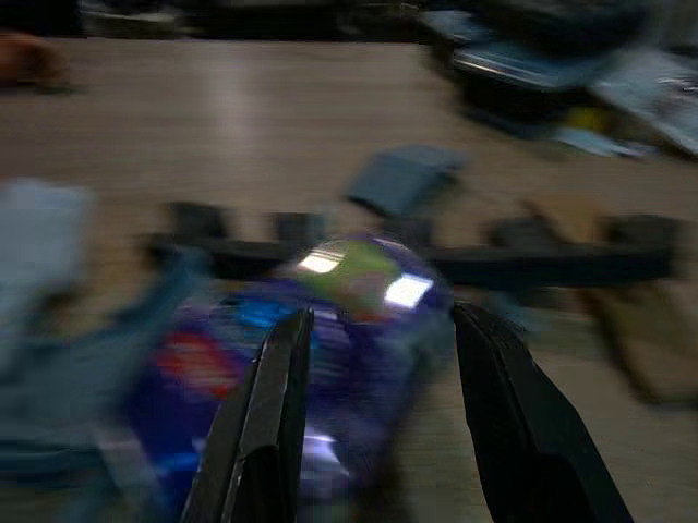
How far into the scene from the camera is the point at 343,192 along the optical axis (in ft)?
0.913

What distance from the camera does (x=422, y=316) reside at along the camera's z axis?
0.130 meters

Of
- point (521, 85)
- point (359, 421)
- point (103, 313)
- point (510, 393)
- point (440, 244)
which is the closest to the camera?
point (510, 393)

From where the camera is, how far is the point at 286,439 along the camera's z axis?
0.072 metres

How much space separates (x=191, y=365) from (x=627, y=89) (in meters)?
0.388

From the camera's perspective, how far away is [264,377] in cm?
7.9

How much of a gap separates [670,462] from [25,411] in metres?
0.214

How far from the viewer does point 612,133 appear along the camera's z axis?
0.346m

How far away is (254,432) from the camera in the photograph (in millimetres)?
69

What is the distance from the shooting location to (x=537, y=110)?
0.331 meters

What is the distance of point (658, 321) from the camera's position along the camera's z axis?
190 mm

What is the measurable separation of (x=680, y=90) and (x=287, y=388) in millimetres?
428

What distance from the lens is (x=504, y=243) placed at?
20.4cm

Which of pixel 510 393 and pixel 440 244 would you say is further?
pixel 440 244

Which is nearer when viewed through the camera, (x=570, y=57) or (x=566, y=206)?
(x=566, y=206)

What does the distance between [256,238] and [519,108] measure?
0.232 meters

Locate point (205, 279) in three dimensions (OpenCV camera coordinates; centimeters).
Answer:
(-5.8, 0.9, 17.8)

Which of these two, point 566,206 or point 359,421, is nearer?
point 359,421

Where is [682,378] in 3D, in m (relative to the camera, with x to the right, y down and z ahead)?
(0.129, 0.047, 0.171)

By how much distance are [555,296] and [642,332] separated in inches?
1.44

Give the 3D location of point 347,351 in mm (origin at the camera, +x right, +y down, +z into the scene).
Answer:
(0, 27, 124)

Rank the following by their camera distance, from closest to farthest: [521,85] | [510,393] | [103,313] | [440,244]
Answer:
[510,393]
[103,313]
[440,244]
[521,85]
